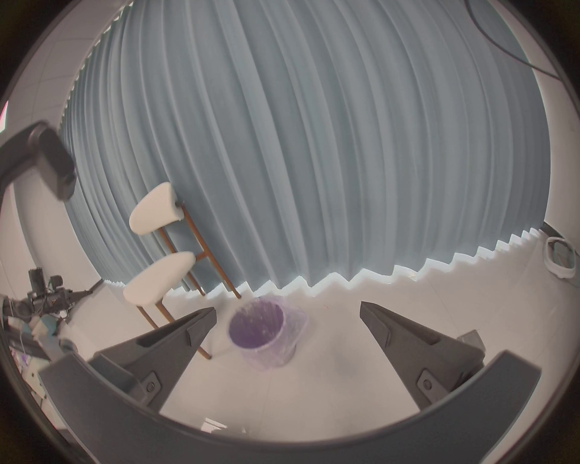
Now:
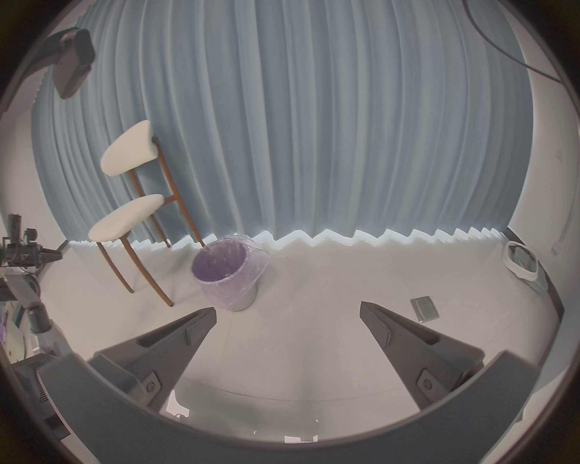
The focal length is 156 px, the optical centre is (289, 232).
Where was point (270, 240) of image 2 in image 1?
[305, 287]
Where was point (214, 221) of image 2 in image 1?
[246, 271]
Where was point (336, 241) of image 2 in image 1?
[375, 280]
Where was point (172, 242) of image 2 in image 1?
[206, 290]
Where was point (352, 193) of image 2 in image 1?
[387, 230]
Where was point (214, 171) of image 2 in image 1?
[241, 223]
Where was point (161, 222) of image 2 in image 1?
[193, 273]
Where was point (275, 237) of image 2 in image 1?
[310, 284]
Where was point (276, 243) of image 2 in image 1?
[311, 289]
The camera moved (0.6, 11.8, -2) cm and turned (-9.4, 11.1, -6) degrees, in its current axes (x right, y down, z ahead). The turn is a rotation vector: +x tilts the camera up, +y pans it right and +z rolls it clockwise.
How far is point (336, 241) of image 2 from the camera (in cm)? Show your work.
In image 1: (375, 280)
Lens distortion: too large to triangulate
Depth ≈ 92.5 cm
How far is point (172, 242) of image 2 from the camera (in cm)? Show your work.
In image 1: (206, 290)
Lens distortion: too large to triangulate
Depth ≈ 92.1 cm
